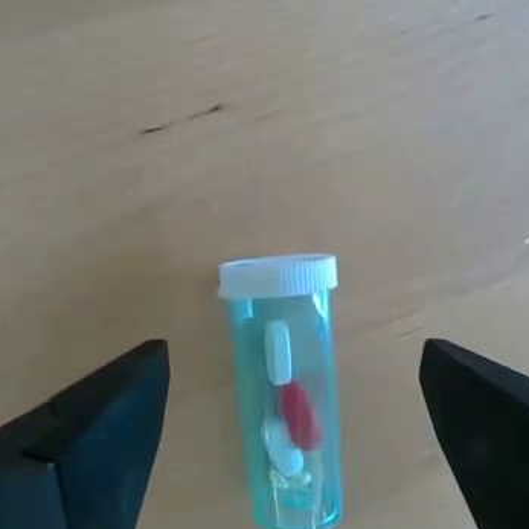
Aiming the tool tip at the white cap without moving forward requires 0.00m left and 0.02m up.
